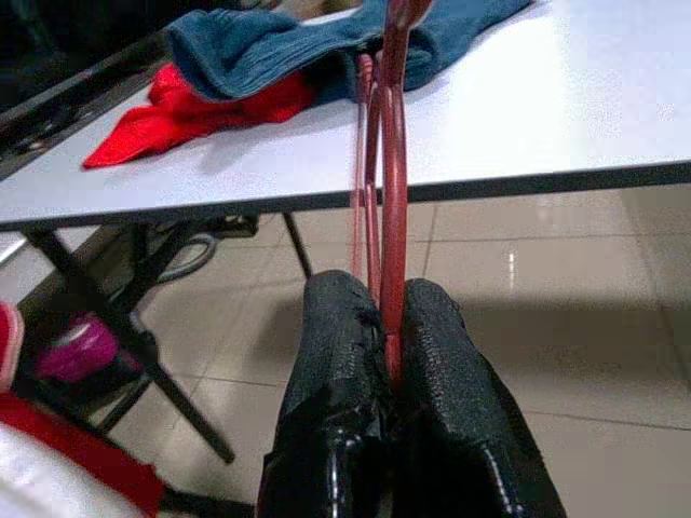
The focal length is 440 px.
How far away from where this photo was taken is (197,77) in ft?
1.423

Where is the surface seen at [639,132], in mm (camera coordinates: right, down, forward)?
(192, -80, 285)

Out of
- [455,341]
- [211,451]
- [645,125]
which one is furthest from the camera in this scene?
[211,451]

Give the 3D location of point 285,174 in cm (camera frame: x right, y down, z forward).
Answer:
(-5.0, -6.8, 37.2)

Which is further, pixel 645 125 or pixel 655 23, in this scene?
pixel 655 23

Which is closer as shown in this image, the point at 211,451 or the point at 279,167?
the point at 279,167

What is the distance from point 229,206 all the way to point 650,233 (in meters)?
1.110

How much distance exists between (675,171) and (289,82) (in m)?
0.349

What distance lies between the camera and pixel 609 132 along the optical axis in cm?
29.4

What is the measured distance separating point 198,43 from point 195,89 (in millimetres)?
41

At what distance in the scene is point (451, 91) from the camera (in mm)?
411

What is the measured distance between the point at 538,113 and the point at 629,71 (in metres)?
0.089

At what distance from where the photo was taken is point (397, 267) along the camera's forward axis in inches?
3.04

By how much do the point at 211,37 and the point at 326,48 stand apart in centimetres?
11.4

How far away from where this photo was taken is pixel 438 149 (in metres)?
0.335

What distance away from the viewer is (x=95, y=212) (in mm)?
424

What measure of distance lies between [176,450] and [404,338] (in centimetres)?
109.9

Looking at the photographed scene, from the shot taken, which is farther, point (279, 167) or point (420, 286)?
point (279, 167)

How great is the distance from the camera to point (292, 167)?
379 millimetres

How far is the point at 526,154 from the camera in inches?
11.76

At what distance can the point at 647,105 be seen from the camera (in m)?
0.307

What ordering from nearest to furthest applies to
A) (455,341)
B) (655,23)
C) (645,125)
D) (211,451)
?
1. (455,341)
2. (645,125)
3. (655,23)
4. (211,451)

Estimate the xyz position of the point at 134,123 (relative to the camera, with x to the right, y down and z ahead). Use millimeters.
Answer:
(-261, -163, 544)
